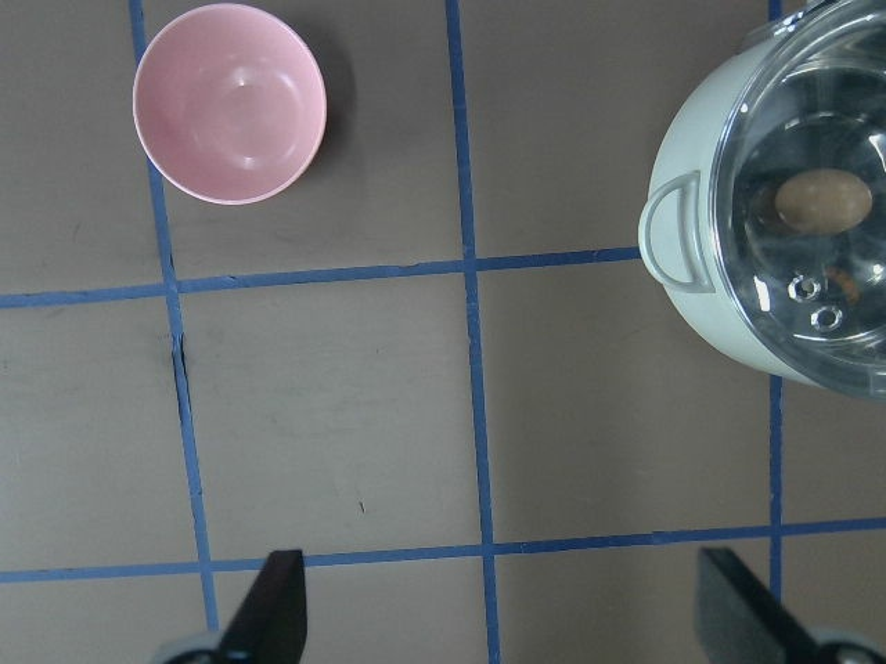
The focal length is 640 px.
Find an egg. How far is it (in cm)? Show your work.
Position in the image: (823, 201)
Opposite edges: (823, 169), (823, 234)
Size in pixels = 234 - 169 = 65 px
Physical size ~ 4.3 cm
Distance from the camera = focal length * physical size / size in pixels = 640 * 4.3 / 65 = 42.3 cm
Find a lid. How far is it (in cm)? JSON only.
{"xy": [798, 180], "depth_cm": 43.2}
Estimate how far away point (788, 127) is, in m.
0.449
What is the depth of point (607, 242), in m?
0.502
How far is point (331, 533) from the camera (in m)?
0.539
